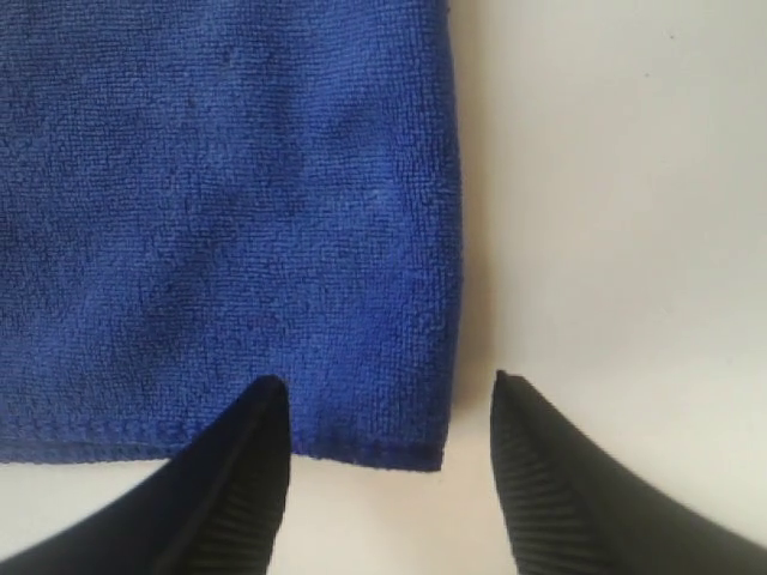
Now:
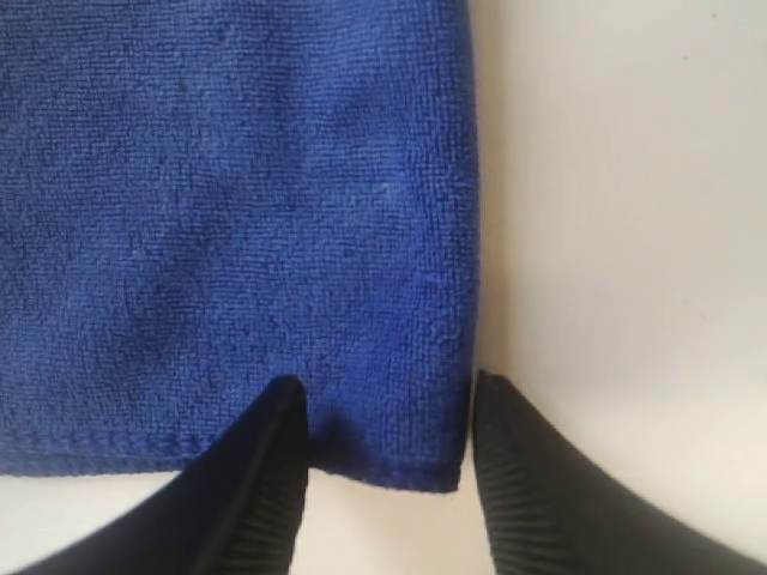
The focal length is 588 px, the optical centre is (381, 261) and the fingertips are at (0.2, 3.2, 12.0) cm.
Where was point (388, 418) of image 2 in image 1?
[379, 403]
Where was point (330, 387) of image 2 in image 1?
[319, 378]
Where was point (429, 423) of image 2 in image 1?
[417, 407]
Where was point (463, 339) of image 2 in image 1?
[447, 330]
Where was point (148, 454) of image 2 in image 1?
[156, 441]
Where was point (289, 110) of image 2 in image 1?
[288, 125]
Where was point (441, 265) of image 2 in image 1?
[427, 263]
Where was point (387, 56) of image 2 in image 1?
[376, 76]
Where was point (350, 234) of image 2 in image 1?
[344, 236]
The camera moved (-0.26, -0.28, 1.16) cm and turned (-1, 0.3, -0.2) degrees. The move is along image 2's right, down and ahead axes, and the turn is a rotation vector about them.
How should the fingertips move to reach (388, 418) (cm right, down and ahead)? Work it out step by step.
In image 1: (379, 403)
Lens distortion: small
Without the rotation = (379, 403) rotated by (1, -0.3, 0.2) degrees = (375, 392)
Disparity in y = 392 - 418 = -26 px
Pixels from centre = 392 - 261 = 131 px
Depth = (focal length * move down - pixels from centre * move ahead) / disparity = (588 * (-0.28) - 131 * 1.16) / (-26) = (-164.64 - 151.96) / (-26) = -316.6 / (-26) = 12.2 cm
Right of the camera = (x - centre x) * depth / focal length = (388 - 381) * 12.2 / 588 = 0.1 cm
Down from the camera = (y - centre y) * depth / focal length = (418 - 261) * 12.2 / 588 = 3.3 cm
Offset = (right, down, depth) - fingertips = (0.1, 3.3, 12.2) - (0.2, 3.2, 12.0) = (-0.1, 0.1, 0.2) cm
Would closing now pinch that exact spot? yes
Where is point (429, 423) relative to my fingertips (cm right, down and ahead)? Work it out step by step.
In image 1: (417, 407)
Lens distortion: small
Without the rotation = (417, 407) rotated by (1, -0.3, 0.2) degrees = (413, 396)
Disparity in y = 396 - 423 = -27 px
Pixels from centre = 396 - 261 = 135 px
Depth = (focal length * move down - pixels from centre * move ahead) / disparity = (588 * (-0.28) - 135 * 1.16) / (-27) = (-164.64 - 156.6) / (-27) = -321.24 / (-27) = 11.9 cm
Right of the camera = (x - centre x) * depth / focal length = (429 - 381) * 11.9 / 588 = 1.0 cm
Down from the camera = (y - centre y) * depth / focal length = (423 - 261) * 11.9 / 588 = 3.3 cm
Offset = (right, down, depth) - fingertips = (1.0, 3.3, 11.9) - (0.2, 3.2, 12.0) = (0.8, 0.1, -0.1) cm
Would closing now pinch that exact spot? yes
